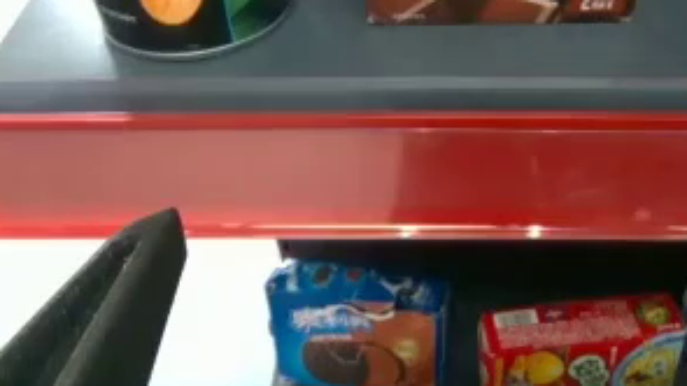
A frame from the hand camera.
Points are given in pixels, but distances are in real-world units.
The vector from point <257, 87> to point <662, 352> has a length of 17.2in.
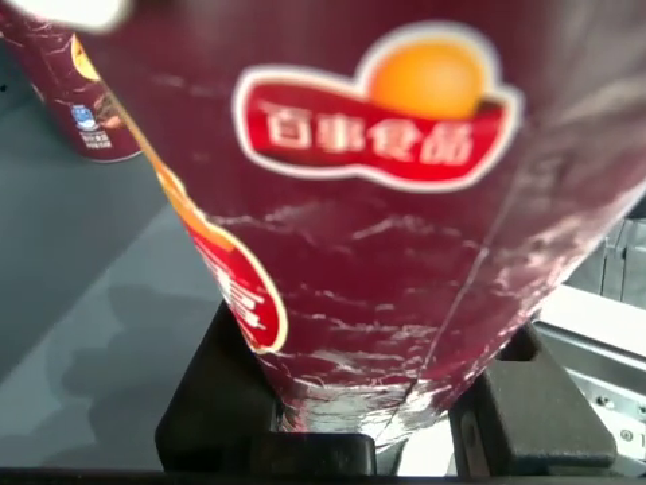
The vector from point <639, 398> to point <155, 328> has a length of 16.7in.
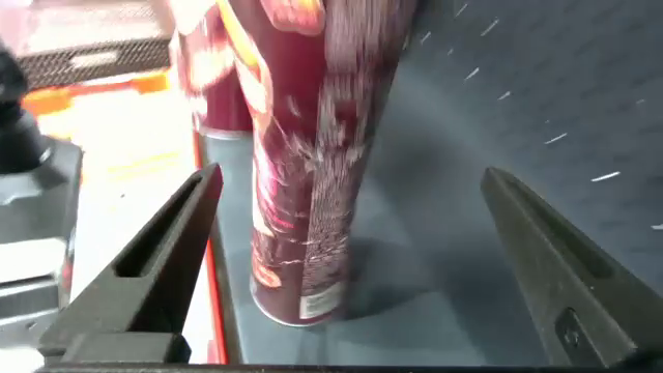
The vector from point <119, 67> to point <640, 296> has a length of 31.1in.
